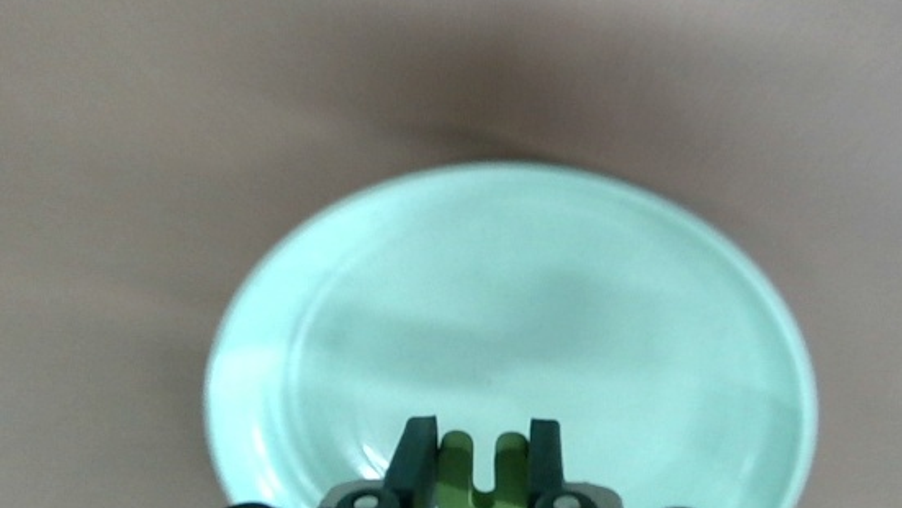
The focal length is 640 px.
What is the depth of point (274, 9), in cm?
18.3
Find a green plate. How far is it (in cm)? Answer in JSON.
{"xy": [488, 299], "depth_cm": 21.2}
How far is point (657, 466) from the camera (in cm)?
23.4
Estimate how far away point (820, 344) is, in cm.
22.0
